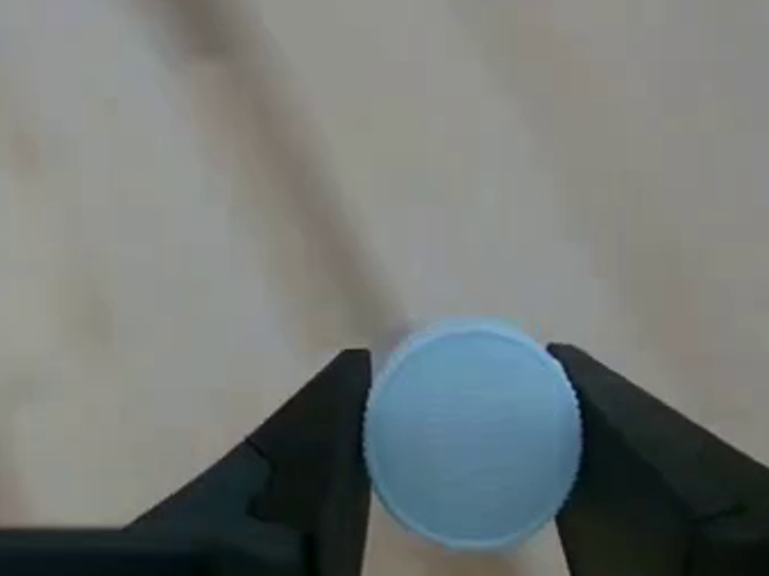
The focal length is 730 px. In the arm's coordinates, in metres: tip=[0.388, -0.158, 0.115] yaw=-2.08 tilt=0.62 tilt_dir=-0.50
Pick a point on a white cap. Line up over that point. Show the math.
White cap: pixel (470, 429)
Where the gripper would land: (451, 379)
Error right in the picture: about 0.000 m
Error up in the picture: about -0.008 m
Picture right, in the arm's axes = (cos(yaw), sin(yaw)) = (cos(-2.08), sin(-2.08)) = (-0.487, -0.873)
Picture up, in the arm's axes = (-sin(yaw), cos(yaw)) = (0.873, -0.487)
Move = error right * picture right + error up * picture up = 0.000 * (-0.487, -0.873) + (-0.008) * (0.873, -0.487) = (-0.007, 0.004) m
Goal = tip + move = (0.388, -0.158) + (-0.007, 0.004) = (0.381, -0.154) m
Length of the move = sqrt((-0.007)^2 + 0.004^2) = 0.008 m
Lined up already (within 0.02 m)? 0.008 < 0.02, so yes
